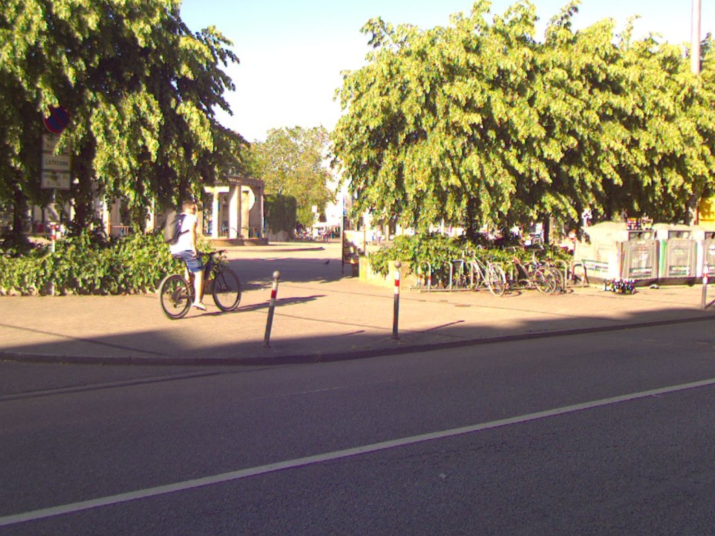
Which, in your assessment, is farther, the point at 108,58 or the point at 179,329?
the point at 108,58

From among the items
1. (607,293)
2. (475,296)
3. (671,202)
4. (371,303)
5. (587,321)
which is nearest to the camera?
(587,321)

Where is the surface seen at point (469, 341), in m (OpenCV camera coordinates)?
(1.56, 0.99, 9.80)

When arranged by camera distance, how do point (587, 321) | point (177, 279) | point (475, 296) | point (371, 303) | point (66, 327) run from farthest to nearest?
point (475, 296), point (371, 303), point (587, 321), point (177, 279), point (66, 327)

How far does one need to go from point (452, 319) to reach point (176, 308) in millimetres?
4582

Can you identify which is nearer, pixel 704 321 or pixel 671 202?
pixel 704 321

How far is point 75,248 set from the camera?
13152 mm

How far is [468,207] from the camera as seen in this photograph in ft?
64.1

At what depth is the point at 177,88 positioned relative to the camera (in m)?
14.0

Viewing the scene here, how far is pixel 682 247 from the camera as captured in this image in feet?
61.5

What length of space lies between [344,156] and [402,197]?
1733 millimetres

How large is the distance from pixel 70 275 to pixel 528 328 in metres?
8.75

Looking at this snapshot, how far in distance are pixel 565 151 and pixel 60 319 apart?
546 inches

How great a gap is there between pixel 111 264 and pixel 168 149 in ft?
8.39

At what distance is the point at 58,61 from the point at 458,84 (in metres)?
8.48

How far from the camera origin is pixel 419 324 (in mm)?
10642

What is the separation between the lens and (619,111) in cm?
1894

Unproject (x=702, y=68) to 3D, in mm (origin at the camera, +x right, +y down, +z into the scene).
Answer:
(10363, -5814, 20909)

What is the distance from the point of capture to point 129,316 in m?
10.4

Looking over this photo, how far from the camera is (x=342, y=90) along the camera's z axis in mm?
17338

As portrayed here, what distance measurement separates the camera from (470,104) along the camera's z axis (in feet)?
51.9

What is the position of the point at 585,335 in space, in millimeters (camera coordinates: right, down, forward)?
(3346, 938, 10375)

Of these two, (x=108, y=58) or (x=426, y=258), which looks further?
(x=426, y=258)
